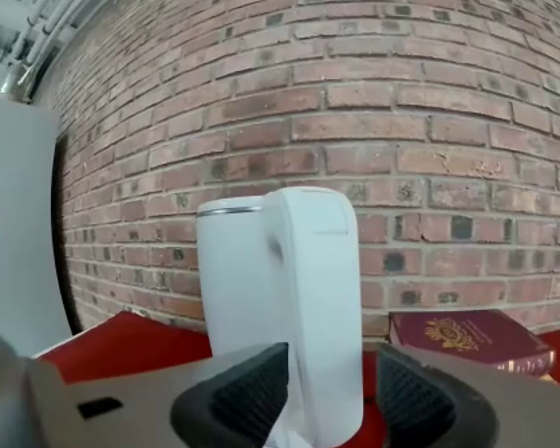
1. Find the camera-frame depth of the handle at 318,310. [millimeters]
About 87 mm
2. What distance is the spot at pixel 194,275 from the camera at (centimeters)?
About 43.9 cm
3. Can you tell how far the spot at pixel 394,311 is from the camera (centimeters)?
About 29.4 cm
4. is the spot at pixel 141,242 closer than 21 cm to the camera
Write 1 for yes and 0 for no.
0
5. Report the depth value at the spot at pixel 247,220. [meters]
About 0.140 m
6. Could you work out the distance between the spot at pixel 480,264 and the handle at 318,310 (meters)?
About 0.362 m
